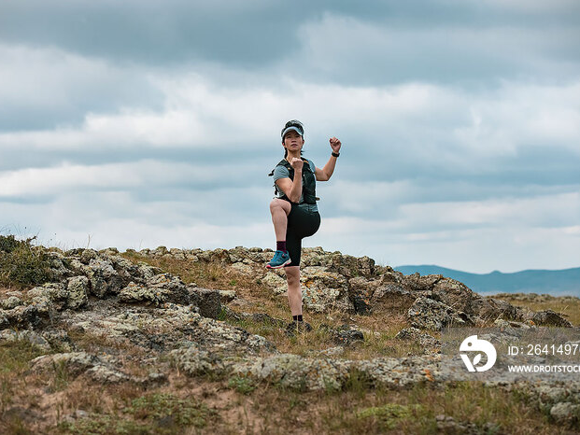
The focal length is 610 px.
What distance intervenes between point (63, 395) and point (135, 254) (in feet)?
38.6

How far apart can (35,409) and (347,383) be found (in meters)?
3.91

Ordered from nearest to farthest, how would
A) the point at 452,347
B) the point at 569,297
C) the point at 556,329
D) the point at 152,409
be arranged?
the point at 152,409 → the point at 452,347 → the point at 556,329 → the point at 569,297

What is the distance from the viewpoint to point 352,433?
6.75m

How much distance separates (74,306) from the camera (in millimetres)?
11460

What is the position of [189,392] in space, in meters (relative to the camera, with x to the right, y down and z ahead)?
(-1.29, 2.25, 7.78)

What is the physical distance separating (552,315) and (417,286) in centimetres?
392

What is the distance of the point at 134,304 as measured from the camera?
482 inches

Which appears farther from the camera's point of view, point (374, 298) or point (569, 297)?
point (569, 297)

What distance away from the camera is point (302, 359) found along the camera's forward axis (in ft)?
27.9

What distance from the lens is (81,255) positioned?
46.8ft

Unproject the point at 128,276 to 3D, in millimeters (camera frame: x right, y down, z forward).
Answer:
(-3504, 1287, 13175)

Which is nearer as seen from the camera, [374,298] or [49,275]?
[49,275]

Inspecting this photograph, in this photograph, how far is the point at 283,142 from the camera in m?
11.5

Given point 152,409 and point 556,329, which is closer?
point 152,409

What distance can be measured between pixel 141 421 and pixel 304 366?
225 centimetres

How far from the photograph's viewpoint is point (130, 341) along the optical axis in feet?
33.0

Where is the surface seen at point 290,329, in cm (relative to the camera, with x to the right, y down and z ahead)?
(0, 217, 1177)

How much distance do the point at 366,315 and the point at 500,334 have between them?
3.96 meters

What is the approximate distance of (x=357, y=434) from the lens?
6.73 meters

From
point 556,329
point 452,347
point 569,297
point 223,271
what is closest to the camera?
point 452,347

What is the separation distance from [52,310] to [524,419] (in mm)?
7981

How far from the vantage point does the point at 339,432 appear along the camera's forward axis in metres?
6.81
